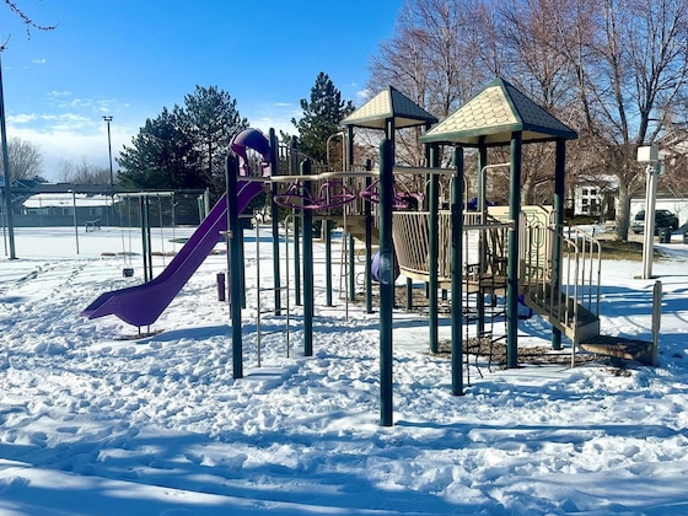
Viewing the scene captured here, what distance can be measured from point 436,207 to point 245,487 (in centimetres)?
446

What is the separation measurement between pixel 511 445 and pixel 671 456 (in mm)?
1178

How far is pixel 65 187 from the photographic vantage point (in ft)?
202

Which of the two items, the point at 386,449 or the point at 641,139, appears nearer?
the point at 386,449

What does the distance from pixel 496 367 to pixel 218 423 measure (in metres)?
3.51

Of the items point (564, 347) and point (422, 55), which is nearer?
point (564, 347)

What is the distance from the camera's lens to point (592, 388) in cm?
580

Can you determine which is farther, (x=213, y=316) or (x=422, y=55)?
(x=422, y=55)

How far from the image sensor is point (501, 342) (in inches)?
318

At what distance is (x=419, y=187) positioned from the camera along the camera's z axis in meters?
19.6

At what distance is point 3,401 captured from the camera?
5478 millimetres

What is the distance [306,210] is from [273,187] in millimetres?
1124

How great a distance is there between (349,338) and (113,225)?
3983 centimetres

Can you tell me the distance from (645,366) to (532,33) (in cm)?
2152

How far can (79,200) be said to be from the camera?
5034 centimetres

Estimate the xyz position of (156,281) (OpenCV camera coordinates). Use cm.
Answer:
(-308, 39, 911)

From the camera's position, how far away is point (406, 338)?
8.22 meters

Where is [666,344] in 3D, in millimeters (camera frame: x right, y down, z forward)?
(4483, 1204, 7610)

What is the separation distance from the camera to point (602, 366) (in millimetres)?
6632

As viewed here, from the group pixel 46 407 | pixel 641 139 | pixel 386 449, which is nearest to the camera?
pixel 386 449

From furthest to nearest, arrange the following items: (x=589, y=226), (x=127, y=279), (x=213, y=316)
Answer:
1. (x=589, y=226)
2. (x=127, y=279)
3. (x=213, y=316)

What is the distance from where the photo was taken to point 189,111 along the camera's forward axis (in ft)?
148

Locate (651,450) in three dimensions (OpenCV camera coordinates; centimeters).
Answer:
(240, 150, 426)
